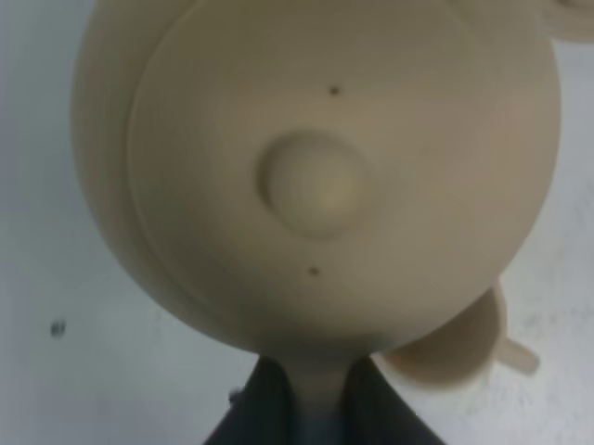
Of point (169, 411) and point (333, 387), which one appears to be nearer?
point (333, 387)

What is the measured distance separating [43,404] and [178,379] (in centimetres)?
6.4

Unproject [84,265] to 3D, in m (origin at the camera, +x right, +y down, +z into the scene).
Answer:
(-0.103, 0.019, 0.268)

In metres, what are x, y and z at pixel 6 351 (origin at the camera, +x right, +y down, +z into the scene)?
(-0.138, 0.059, 0.266)

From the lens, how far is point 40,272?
0.878ft

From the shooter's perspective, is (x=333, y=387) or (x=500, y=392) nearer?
(x=333, y=387)

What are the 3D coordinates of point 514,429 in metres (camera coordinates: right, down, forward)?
(0.095, 0.091, 0.255)

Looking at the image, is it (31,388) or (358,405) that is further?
(31,388)

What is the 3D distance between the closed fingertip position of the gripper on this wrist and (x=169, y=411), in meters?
0.160

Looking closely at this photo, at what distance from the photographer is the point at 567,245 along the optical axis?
10.00 inches

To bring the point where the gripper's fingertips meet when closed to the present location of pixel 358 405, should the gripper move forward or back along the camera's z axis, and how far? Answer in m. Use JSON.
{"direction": "back", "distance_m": 0.028}

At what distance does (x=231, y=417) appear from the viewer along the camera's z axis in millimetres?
94

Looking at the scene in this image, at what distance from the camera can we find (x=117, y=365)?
26.3 centimetres

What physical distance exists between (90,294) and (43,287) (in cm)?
2.2

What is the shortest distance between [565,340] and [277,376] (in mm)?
193

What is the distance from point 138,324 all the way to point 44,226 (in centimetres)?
6.5

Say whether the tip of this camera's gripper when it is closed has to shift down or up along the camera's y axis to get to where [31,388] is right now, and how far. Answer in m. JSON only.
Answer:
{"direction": "down", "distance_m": 0.046}

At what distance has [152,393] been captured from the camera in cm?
26.1

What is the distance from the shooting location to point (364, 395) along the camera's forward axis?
98mm

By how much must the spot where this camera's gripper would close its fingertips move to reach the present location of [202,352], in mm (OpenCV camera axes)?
(-50, 29, 139)

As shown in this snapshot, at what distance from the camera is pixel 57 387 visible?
0.264 m

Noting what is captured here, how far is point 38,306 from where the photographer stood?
26.7 centimetres

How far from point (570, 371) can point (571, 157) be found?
0.096 metres

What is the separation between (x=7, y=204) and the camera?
0.879ft

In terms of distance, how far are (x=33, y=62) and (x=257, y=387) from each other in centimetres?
23.0
